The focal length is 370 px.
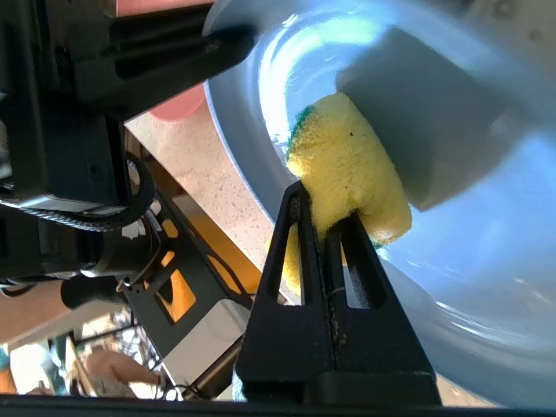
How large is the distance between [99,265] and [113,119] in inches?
12.96

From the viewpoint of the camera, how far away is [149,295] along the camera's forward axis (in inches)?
20.29

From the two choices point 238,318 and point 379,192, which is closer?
point 379,192

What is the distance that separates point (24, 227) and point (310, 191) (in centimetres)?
35.0

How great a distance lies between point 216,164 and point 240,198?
51 millimetres

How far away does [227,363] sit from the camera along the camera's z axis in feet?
1.466

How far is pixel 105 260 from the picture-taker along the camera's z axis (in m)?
0.451

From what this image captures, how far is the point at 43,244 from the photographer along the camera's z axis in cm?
37.3

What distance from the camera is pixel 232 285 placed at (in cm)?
47.6

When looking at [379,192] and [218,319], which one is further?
[218,319]

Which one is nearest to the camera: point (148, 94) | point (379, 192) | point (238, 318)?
point (379, 192)

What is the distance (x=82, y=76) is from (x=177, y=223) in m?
0.378

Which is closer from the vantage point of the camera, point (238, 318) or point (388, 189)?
point (388, 189)

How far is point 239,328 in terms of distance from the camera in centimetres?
44.9

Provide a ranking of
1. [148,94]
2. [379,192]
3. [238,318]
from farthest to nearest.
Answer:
[238,318], [148,94], [379,192]

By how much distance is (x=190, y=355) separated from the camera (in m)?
0.469

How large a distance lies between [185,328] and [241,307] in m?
0.086

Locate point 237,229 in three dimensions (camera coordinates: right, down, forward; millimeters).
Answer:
(-45, 23, 411)

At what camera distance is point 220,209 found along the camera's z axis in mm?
425

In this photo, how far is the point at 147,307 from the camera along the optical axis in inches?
20.22

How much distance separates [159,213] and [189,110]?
0.191 meters

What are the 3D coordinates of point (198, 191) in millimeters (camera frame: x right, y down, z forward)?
(-95, -21, 448)

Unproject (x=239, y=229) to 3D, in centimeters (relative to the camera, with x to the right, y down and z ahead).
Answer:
(-4.2, 2.3, 40.9)
